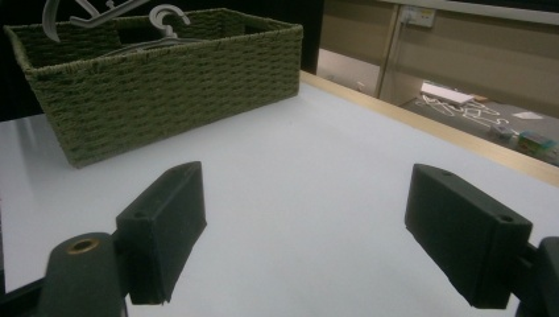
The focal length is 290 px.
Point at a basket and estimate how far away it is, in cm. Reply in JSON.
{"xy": [164, 73], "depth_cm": 36.4}
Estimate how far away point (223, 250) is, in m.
0.26
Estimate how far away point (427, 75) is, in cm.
162.9
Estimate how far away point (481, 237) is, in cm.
7.0
